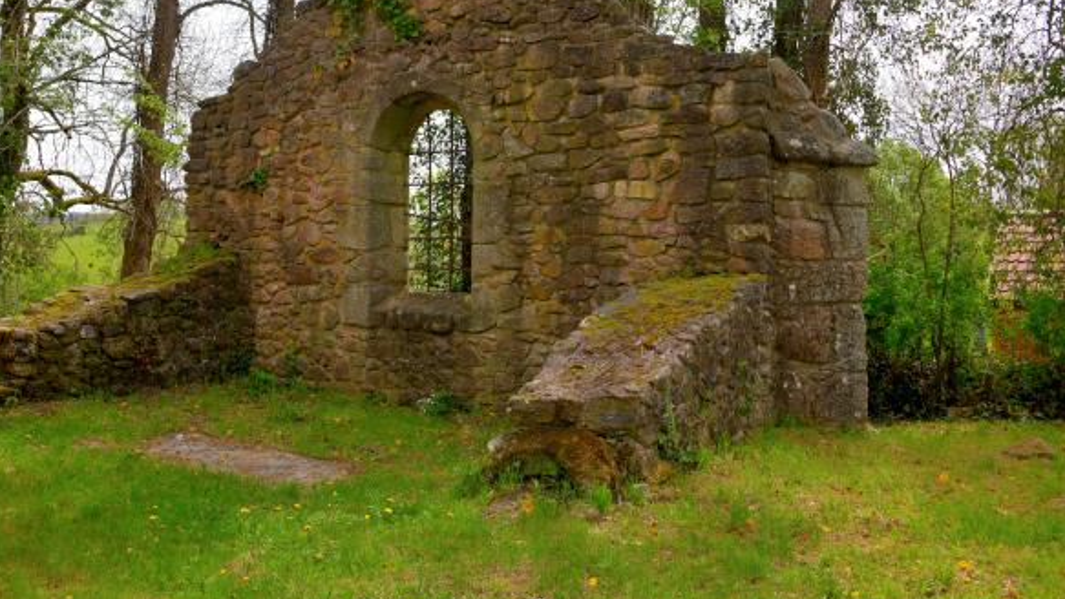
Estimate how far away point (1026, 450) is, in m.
6.55
